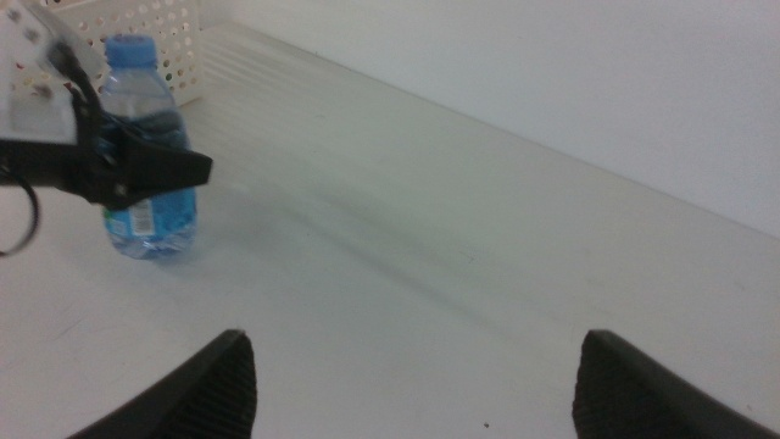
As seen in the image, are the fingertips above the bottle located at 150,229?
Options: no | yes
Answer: no
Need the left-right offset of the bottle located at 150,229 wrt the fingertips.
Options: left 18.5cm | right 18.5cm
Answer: left 18.5cm
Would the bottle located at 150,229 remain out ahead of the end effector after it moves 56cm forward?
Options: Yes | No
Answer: No
